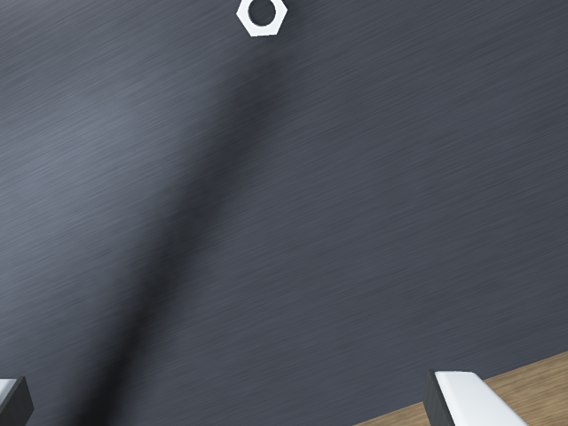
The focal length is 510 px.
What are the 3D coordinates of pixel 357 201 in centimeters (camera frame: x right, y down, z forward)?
(5.1, -0.8, 35.7)

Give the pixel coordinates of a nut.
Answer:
[258,28]

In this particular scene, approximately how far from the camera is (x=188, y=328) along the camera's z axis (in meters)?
0.40

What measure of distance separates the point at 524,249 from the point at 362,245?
11.9 cm

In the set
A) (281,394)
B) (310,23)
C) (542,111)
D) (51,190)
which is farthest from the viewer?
(281,394)

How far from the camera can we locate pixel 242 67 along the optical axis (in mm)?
322

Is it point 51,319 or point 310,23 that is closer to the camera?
point 310,23

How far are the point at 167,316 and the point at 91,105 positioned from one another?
0.17 meters

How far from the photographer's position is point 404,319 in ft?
1.30

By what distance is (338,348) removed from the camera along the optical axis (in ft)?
1.33

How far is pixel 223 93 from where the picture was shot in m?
0.33

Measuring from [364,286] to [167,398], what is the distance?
19.1 centimetres

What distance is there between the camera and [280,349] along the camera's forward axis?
406 millimetres

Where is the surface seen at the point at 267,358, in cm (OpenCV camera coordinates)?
(-1.3, 11.6, 40.9)

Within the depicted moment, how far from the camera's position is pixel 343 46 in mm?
317

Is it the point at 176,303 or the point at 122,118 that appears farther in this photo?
the point at 176,303

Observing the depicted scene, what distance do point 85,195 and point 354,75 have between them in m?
0.20

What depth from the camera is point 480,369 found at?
0.41 metres
